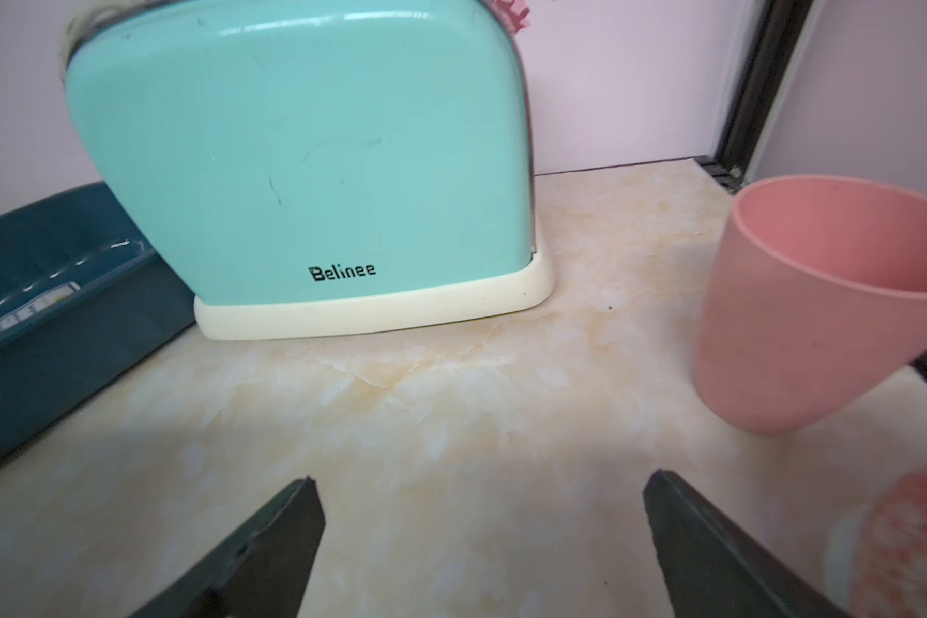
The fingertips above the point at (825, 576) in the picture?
Yes.
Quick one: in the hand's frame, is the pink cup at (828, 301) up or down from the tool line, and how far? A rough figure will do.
Move 3 centimetres up.
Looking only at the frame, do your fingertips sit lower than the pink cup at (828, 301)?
Yes.
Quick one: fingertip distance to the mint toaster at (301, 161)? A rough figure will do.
Around 19 centimetres, I'd say.
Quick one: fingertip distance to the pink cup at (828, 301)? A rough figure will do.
Around 14 centimetres, I'd say.
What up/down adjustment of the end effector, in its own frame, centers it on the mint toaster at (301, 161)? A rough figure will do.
The gripper should go 6 centimetres up.
